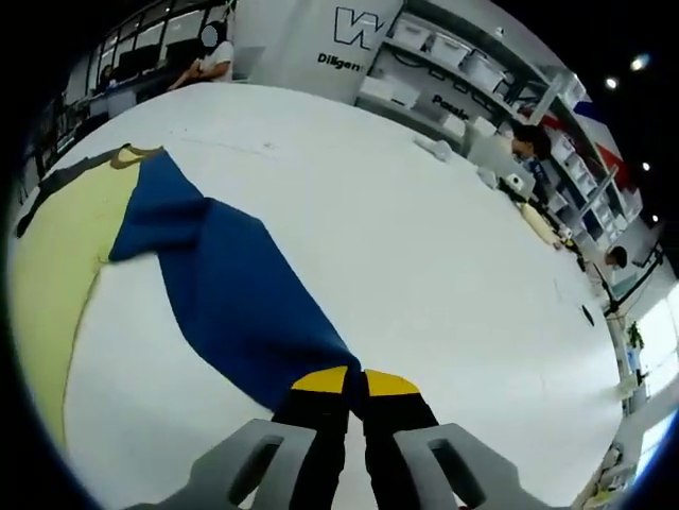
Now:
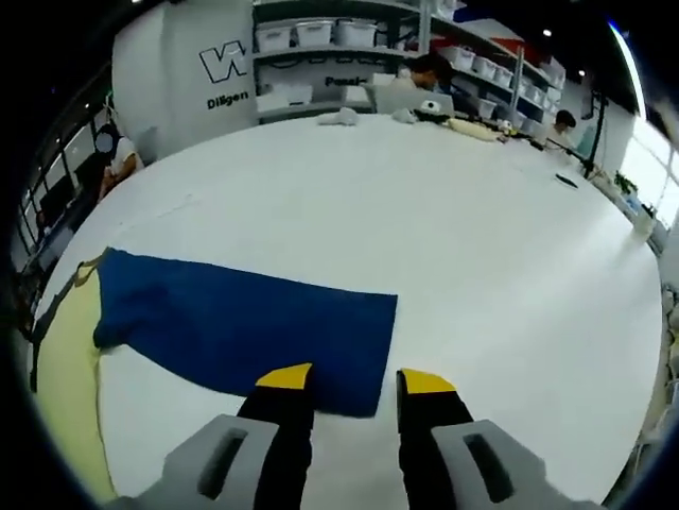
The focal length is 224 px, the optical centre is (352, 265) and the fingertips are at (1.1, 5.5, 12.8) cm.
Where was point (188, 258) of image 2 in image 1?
[237, 207]
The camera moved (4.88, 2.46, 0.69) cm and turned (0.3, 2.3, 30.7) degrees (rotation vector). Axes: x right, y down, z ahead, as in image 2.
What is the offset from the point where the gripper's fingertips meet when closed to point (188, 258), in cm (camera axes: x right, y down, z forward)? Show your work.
Same point in image 1: (237, 207)
Lens distortion: too large to triangulate
Depth ≈ 19.3 cm
Right of the camera ≈ -17.5 cm
Down from the camera ≈ -0.7 cm
Offset = (right, down, depth) - fingertips = (-17.5, -0.7, 19.3) - (1.1, 5.5, 12.8) = (-18.6, -6.2, 6.5) cm
Is that point where the fingertips would close? no
